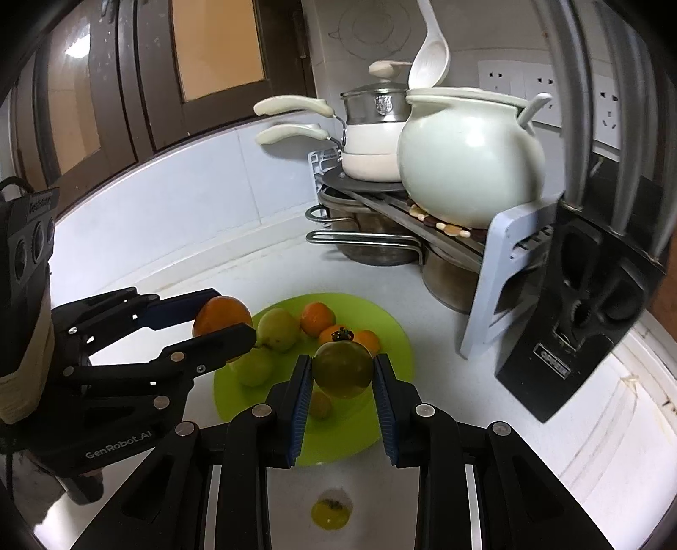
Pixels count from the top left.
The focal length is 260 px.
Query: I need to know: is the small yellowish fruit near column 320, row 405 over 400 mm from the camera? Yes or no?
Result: no
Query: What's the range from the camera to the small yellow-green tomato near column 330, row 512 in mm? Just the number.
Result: 143
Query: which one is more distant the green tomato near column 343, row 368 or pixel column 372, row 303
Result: pixel column 372, row 303
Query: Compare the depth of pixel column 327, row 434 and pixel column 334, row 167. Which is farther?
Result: pixel column 334, row 167
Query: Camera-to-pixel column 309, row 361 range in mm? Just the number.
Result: 114
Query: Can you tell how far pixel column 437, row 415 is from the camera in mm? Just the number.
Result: 73
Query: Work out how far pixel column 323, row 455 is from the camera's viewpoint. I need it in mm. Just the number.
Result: 188
